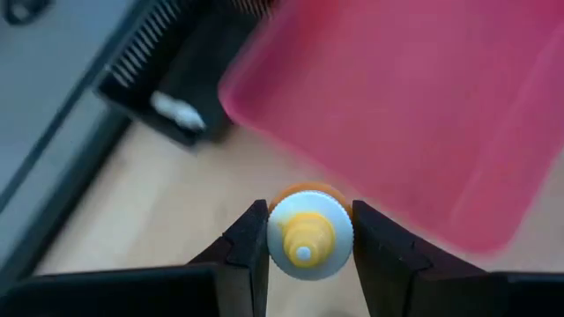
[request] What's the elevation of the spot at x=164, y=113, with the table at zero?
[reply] 21 mm.
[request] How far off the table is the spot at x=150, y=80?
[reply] 21 mm.
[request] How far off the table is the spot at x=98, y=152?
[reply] 15 mm.
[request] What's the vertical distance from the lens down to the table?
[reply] 231 mm.
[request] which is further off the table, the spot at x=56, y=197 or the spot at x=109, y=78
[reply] The spot at x=109, y=78.
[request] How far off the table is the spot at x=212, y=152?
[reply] 0 mm.
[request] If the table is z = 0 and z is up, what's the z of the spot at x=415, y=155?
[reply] 0 mm.
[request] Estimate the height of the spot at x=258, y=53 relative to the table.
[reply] 59 mm.
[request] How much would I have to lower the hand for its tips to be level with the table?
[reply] 120 mm.
